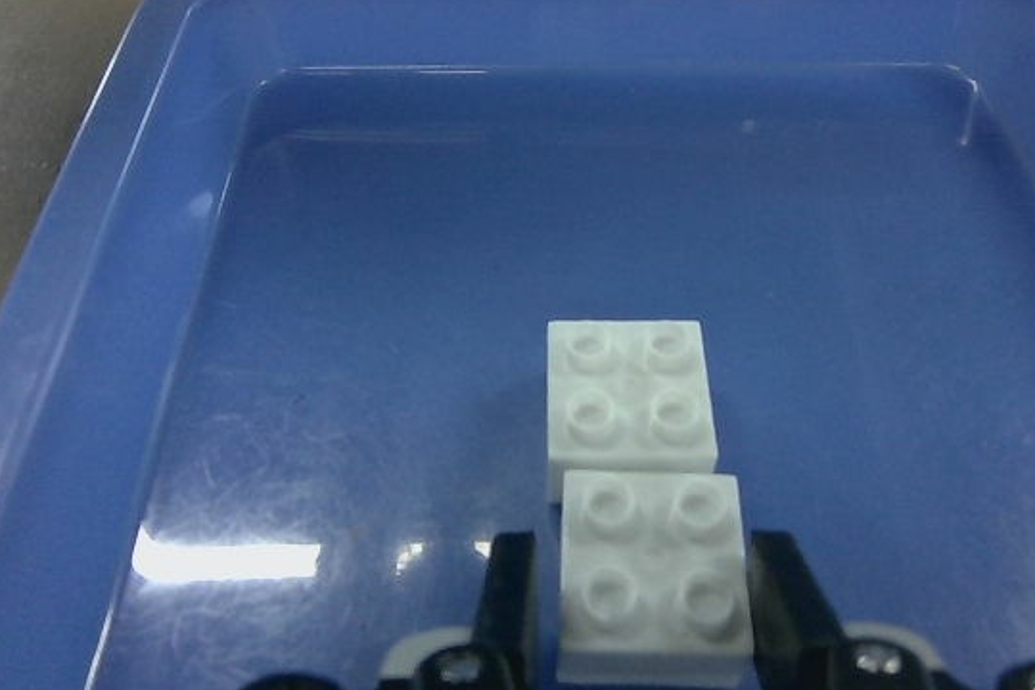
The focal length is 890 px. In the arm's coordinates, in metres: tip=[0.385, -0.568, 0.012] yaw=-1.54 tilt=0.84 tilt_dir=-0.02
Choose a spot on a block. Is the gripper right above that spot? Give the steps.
Block: pixel (652, 541)
Spot straight below the gripper: (644, 591)
Error right in the picture ≈ 0.000 m
Error up in the picture ≈ 0.004 m
Picture right, in the arm's axes = (cos(yaw), sin(yaw)) = (cos(-1.54), sin(-1.54)) = (0.031, -1.000)
Picture up, in the arm's axes = (-sin(yaw), cos(yaw)) = (1.000, 0.031)
Move = error right · picture right + error up · picture up = 0.000 · (0.031, -1.000) + 0.004 · (1.000, 0.031) = (0.004, 0.000) m
New position = tip + move = (0.385, -0.568) + (0.004, 0.000) = (0.389, -0.568) m
Distance to move = √(0.004² + 0.000²) = 0.004 m
Lined up (within 0.02 m)? 0.004 < 0.02, so yes
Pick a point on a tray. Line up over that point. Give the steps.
Tray: pixel (363, 160)
Spot straight below the gripper: (644, 591)
Error right in the picture ≈ -0.070 m
Error up in the picture ≈ 0.122 m
Picture right, in the arm's axes = (cos(yaw), sin(yaw)) = (cos(-1.54), sin(-1.54)) = (0.031, -1.000)
Picture up, in the arm's axes = (-sin(yaw), cos(yaw)) = (1.000, 0.031)
Move = error right · picture right + error up · picture up = -0.070 · (0.031, -1.000) + 0.122 · (1.000, 0.031) = (0.120, 0.074) m
New position = tip + move = (0.385, -0.568) + (0.120, 0.074) = (0.505, -0.494) m
Distance to move = √(0.120² + 0.074²) = 0.141 m
Lined up before moving (within 0.02 m)? 0.141 ≥ 0.02, so no
